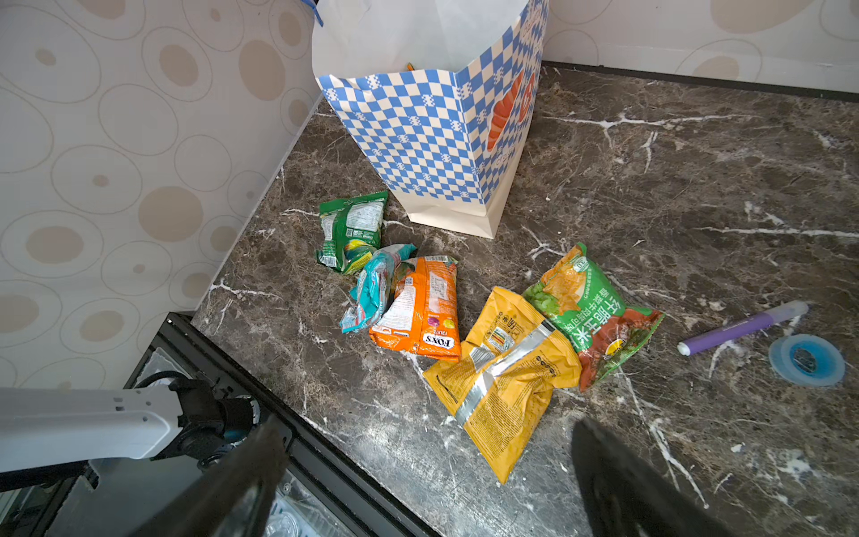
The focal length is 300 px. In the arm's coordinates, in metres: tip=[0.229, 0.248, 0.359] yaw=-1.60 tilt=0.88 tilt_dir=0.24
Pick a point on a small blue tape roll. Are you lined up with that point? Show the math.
Small blue tape roll: at (783, 360)
Spot straight below the gripper: (503, 406)
Error right in the picture ≈ 0.295 m
Error up in the picture ≈ 0.047 m
Picture right, in the arm's axes = (cos(yaw), sin(yaw)) = (cos(-1.60), sin(-1.60)) = (-0.029, -1.000)
Picture up, in the arm's axes = (-sin(yaw), cos(yaw)) = (1.000, -0.029)
Move = error right · picture right + error up · picture up = 0.295 · (-0.029, -1.000) + 0.047 · (1.000, -0.029) = (0.038, -0.296) m
Target = tip + move = (0.229, 0.248) + (0.038, -0.296) = (0.267, -0.048) m
Distance to move = √(0.038² + (-0.296)²) = 0.298 m
Lined up (within 0.02 m)? 0.298 ≥ 0.02, so no
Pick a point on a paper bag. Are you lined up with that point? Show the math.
Paper bag: at (436, 124)
Spot straight below the gripper: (503, 406)
Error right in the picture ≈ -0.031 m
Error up in the picture ≈ 0.239 m
Picture right, in the arm's axes = (cos(yaw), sin(yaw)) = (cos(-1.60), sin(-1.60)) = (-0.029, -1.000)
Picture up, in the arm's axes = (-sin(yaw), cos(yaw)) = (1.000, -0.029)
Move = error right · picture right + error up · picture up = -0.031 · (-0.029, -1.000) + 0.239 · (1.000, -0.029) = (0.240, 0.024) m
Target = tip + move = (0.229, 0.248) + (0.240, 0.024) = (0.469, 0.272) m
Distance to move = √(0.240² + 0.024²) = 0.241 m
Lined up (within 0.02 m)? 0.241 ≥ 0.02, so no
